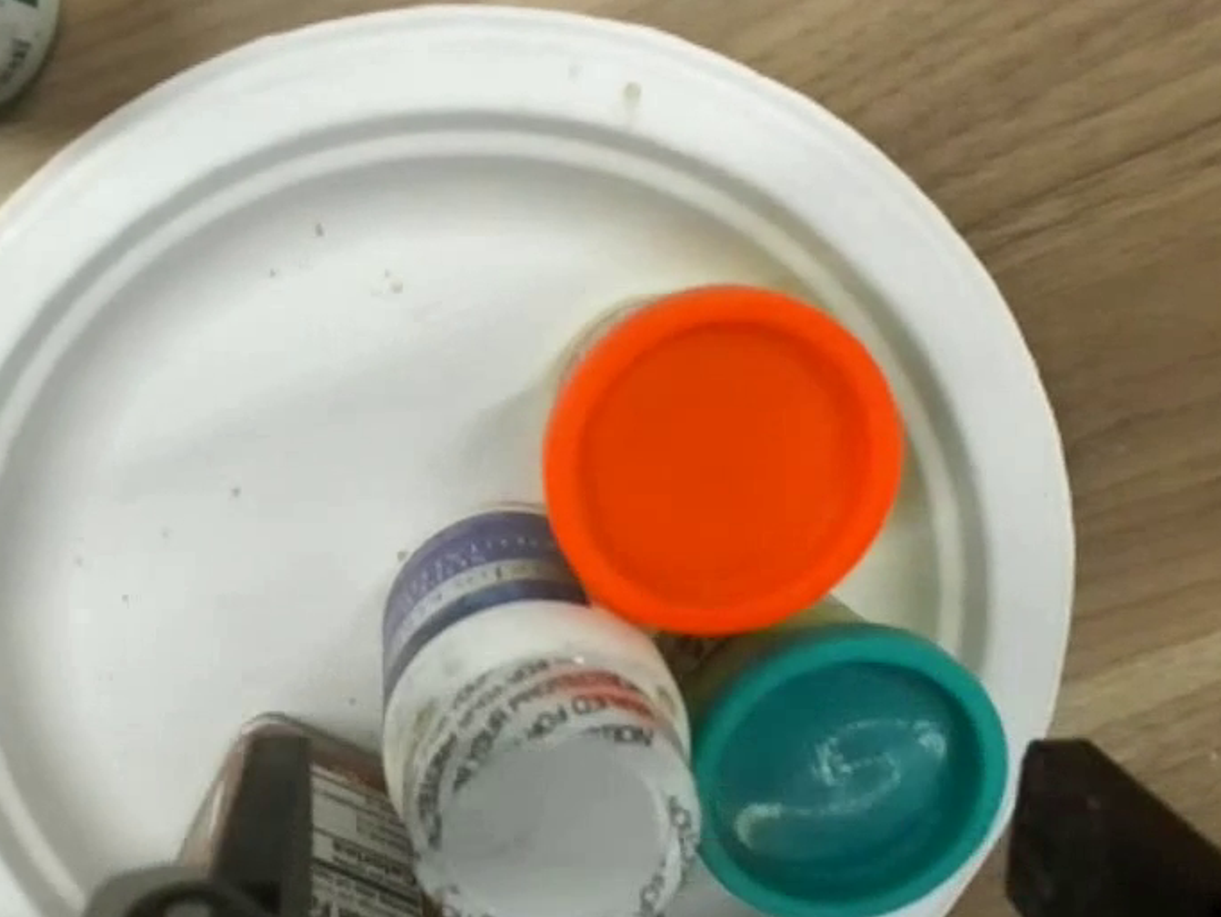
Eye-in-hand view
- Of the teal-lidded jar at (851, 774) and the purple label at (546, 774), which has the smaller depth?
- The purple label
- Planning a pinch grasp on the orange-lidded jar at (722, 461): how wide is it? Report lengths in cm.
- 5.2 centimeters
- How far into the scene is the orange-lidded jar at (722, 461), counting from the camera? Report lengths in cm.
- 19.0 centimeters
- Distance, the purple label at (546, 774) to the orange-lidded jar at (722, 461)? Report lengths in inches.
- 2.1 inches
